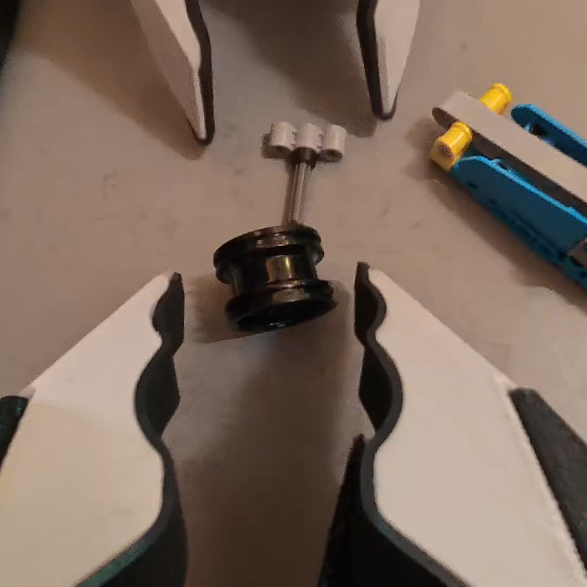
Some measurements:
Of the surface at 116,214 and the surface at 132,579, which one is farther from the camera?
A. the surface at 116,214
B. the surface at 132,579
Answer: A
Checking: how far is the surface at 471,14 from my camera right now?
A. 4.9 cm
B. 12.1 cm
C. 18.8 cm
D. 7.7 cm
Answer: C
Distance from camera: which is greater, the surface at 135,495 or the surface at 211,198?
A. the surface at 211,198
B. the surface at 135,495
Answer: A
Give the depth of the surface at 192,49 relative to the camera.
A. 15.2 cm
B. 26.9 cm
Answer: A
